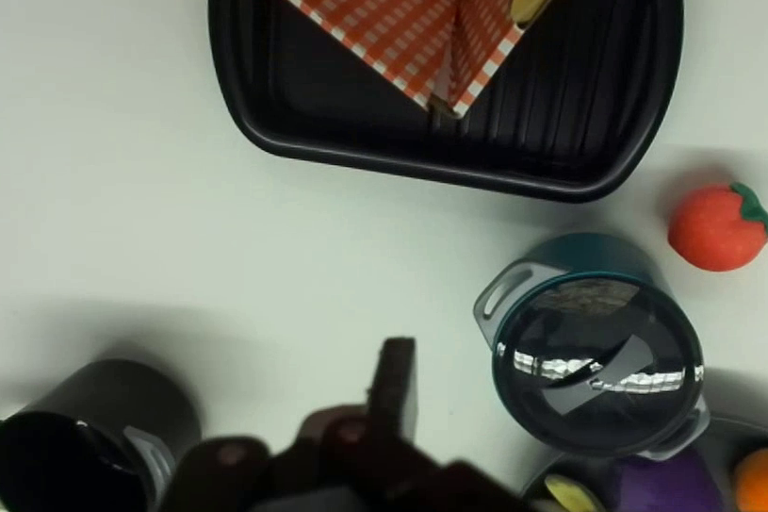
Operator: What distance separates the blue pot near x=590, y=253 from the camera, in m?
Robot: ~0.393 m
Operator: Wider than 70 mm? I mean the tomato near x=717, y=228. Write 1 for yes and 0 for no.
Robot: 0
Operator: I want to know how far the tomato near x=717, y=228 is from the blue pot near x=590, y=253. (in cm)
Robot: ~7.1 cm
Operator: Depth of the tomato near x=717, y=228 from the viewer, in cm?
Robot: ~38.6 cm
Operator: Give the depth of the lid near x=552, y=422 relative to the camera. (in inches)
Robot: ~15.4 in
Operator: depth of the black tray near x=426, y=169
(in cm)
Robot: ~40.8 cm
